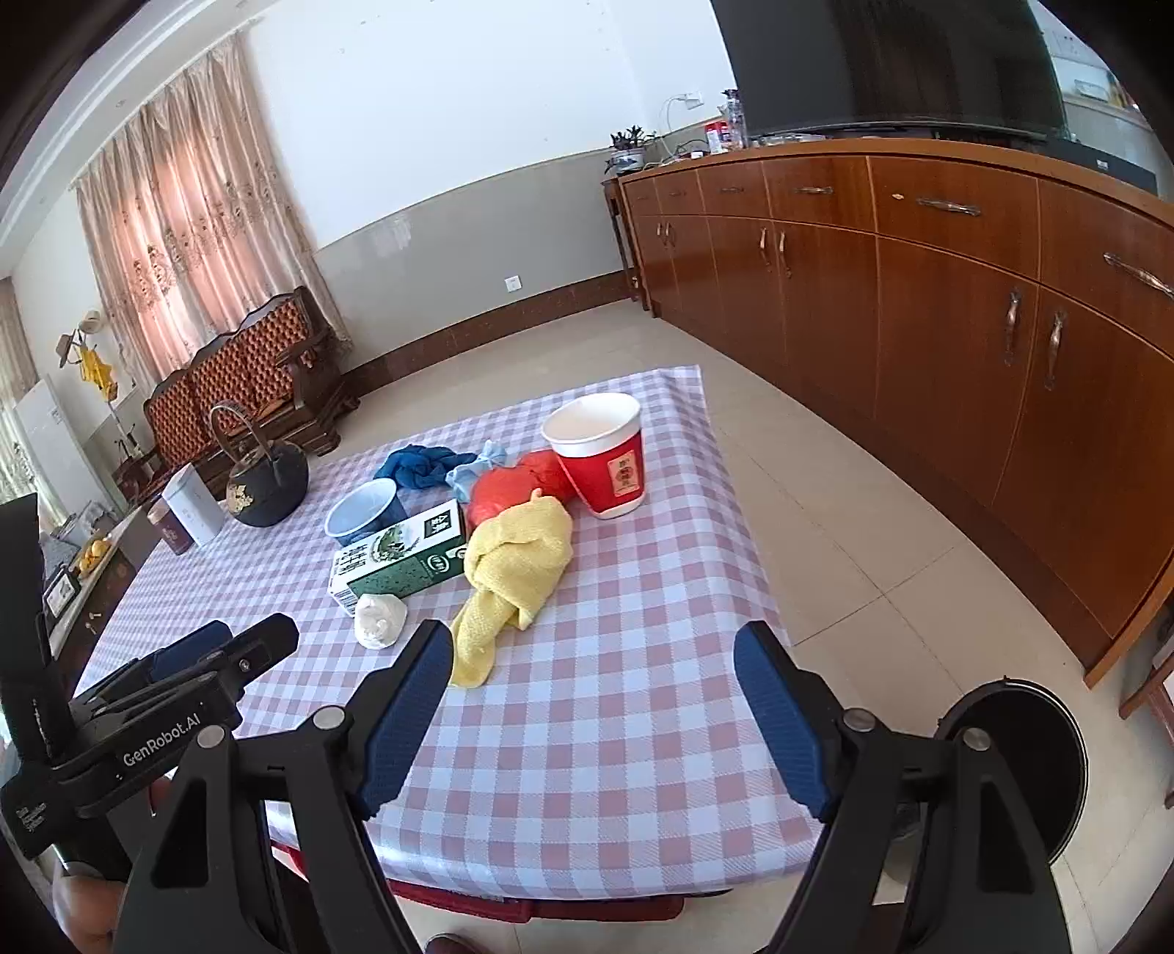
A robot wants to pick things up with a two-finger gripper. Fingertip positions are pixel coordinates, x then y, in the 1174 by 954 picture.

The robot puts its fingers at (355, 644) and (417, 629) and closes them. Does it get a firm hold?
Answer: Yes

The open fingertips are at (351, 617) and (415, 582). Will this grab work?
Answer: No

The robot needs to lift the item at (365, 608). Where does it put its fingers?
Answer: [[357, 644], [416, 616]]

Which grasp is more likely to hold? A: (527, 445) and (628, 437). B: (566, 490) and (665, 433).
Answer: B

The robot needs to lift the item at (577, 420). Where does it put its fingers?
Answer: [[544, 467], [656, 433]]

